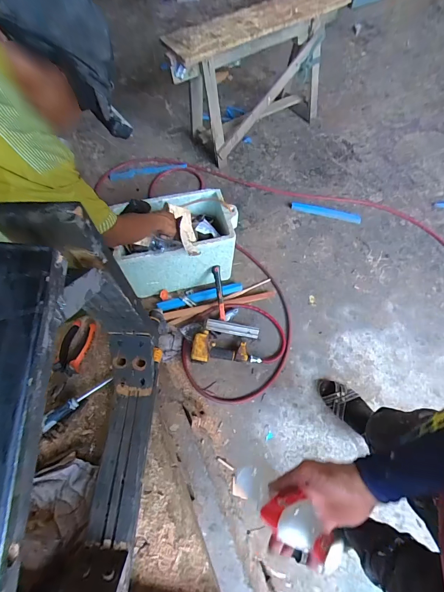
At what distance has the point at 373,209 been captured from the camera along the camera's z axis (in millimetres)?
1455

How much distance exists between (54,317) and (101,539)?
0.410 meters

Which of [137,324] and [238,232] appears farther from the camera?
[238,232]

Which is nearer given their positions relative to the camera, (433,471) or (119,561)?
(433,471)

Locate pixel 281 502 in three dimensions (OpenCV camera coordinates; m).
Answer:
(0.083, 0.290, 0.444)

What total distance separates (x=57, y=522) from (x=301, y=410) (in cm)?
82.3

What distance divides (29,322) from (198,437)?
37.55 inches

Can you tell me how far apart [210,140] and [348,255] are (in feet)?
2.938

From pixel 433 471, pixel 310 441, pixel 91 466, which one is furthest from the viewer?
pixel 310 441

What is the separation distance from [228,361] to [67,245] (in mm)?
944

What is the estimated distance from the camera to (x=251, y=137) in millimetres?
1776

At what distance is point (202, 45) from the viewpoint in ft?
4.239

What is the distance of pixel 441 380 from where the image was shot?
1.156 metres

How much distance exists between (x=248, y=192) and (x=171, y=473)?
130.4 cm

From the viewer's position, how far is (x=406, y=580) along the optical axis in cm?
55.3

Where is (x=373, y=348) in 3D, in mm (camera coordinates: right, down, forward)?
(576, 200, 1202)

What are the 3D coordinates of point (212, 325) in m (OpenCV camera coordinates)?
(-0.034, 0.110, 1.171)

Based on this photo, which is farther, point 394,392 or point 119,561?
point 394,392

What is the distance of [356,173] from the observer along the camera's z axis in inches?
62.57

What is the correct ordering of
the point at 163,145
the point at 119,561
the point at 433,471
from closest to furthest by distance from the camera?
the point at 433,471, the point at 119,561, the point at 163,145

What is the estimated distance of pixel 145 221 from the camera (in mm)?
797

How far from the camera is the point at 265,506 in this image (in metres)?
0.447

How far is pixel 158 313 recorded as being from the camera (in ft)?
3.810
